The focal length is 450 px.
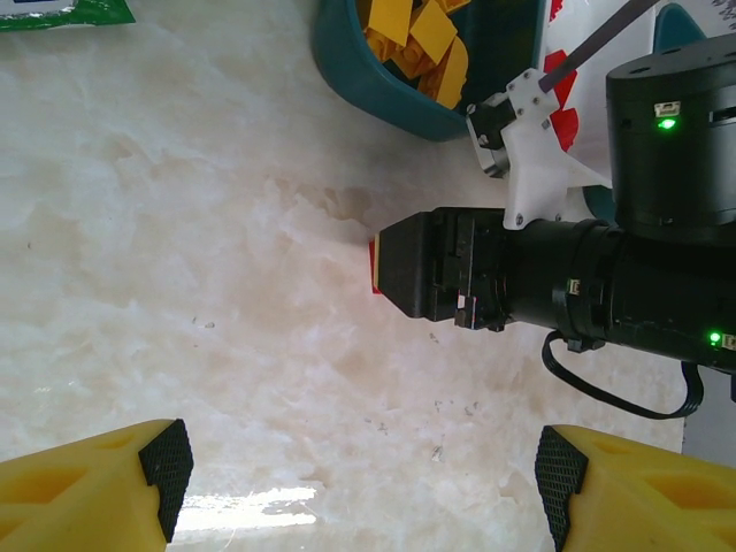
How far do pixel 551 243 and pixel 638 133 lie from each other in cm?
7.1

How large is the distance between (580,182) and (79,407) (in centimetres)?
41.8

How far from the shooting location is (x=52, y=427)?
0.749 ft

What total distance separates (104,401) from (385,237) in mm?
181

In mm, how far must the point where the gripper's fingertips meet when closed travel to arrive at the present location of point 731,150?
148

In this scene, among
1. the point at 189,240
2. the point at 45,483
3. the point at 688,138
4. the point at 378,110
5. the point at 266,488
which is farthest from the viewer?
the point at 378,110

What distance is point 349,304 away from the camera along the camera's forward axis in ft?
1.067

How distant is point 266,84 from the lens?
0.292 metres

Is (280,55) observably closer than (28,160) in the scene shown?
No

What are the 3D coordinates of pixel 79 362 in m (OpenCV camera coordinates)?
(-0.147, 0.044, 0.235)

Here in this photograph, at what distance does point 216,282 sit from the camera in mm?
275

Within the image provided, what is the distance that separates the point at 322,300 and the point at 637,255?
7.55 inches

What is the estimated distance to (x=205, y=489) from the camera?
26.9cm

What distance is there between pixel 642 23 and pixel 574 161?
0.206 m

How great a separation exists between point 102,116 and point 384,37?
183mm

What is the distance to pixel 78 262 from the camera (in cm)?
23.5

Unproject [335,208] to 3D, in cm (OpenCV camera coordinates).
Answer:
(-1.8, -5.0, 32.0)

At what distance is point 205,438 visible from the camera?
10.61 inches

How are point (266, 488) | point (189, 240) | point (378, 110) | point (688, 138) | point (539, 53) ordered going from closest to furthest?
point (688, 138) → point (189, 240) → point (266, 488) → point (378, 110) → point (539, 53)

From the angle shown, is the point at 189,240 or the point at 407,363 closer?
the point at 189,240

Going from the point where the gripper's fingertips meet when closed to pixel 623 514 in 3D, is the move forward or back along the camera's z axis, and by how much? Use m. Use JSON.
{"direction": "back", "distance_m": 0.029}

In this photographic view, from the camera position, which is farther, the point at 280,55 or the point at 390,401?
the point at 390,401

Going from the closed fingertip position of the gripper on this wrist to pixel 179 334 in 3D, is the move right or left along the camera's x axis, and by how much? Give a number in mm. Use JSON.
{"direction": "left", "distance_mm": 106}

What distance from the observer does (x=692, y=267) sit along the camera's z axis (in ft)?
0.566

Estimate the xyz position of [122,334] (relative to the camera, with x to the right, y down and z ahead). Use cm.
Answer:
(-13.0, 3.0, 24.6)

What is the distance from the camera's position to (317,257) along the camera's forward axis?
312mm

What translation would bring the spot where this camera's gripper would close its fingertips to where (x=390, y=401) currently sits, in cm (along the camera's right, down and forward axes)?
(2.2, 5.9, 25.1)
